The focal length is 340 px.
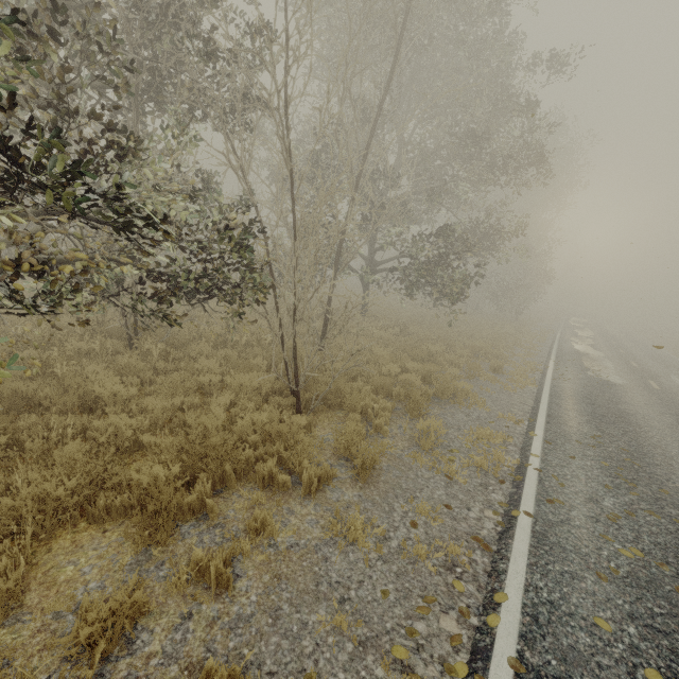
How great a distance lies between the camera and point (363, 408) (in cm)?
738

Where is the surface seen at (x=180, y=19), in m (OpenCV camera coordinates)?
(-2.99, -6.04, 6.41)

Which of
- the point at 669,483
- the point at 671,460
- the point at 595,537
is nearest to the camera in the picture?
the point at 595,537

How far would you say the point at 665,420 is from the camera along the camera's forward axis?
31.5 feet

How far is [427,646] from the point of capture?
9.98ft

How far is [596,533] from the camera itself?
4609 mm

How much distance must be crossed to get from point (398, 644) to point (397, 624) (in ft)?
0.57

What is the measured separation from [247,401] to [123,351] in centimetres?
408

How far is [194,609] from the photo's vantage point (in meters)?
3.05

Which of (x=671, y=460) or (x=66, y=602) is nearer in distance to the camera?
(x=66, y=602)

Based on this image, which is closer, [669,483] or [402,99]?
[669,483]

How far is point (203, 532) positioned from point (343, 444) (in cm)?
246

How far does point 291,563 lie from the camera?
12.0 ft

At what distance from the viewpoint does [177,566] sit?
3.42 m

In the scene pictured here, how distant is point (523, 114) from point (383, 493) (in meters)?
14.9

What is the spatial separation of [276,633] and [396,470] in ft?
10.1

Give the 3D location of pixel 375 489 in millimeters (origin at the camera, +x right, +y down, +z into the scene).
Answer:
(530, 2240, 5066)

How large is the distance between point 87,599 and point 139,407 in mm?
3921

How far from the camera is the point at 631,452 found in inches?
285

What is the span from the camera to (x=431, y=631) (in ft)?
10.4

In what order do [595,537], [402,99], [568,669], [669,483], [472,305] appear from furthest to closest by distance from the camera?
[472,305], [402,99], [669,483], [595,537], [568,669]

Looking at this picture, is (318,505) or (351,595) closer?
(351,595)
